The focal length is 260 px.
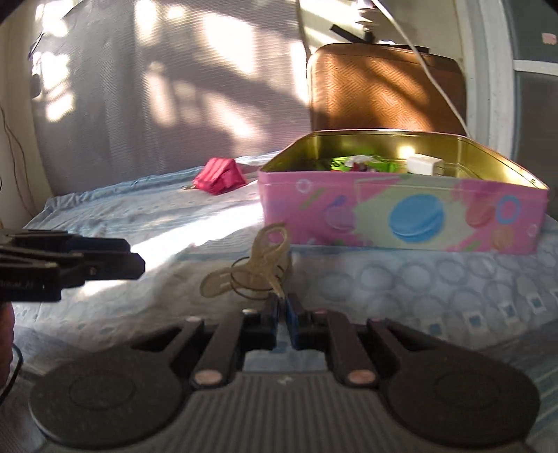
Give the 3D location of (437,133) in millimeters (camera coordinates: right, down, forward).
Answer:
(282, -202, 389)

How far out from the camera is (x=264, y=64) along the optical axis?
16.53 inches

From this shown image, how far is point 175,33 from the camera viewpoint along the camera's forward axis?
0.373 metres

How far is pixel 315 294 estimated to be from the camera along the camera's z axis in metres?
0.180

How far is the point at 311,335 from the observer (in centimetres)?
8.7

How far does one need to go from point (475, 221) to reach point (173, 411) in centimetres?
24.1

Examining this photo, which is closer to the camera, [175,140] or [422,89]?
[422,89]

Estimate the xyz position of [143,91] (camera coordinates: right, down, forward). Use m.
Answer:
(-0.306, -0.330, 0.437)

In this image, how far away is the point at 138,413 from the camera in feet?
0.134

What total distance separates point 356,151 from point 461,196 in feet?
1.039

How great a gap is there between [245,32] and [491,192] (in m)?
0.494

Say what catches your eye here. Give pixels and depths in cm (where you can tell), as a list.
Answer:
- bedsheet [384, 279]: 18.5 cm
- pink tin [401, 223]: 20.6 cm
- cream plastic clip [258, 268]

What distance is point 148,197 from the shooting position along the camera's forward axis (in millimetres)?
458

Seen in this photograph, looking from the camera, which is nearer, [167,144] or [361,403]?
[361,403]

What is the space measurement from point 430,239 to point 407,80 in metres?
0.391

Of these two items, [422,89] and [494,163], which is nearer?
[494,163]

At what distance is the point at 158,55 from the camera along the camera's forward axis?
396 millimetres

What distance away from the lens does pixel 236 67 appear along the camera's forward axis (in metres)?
0.422
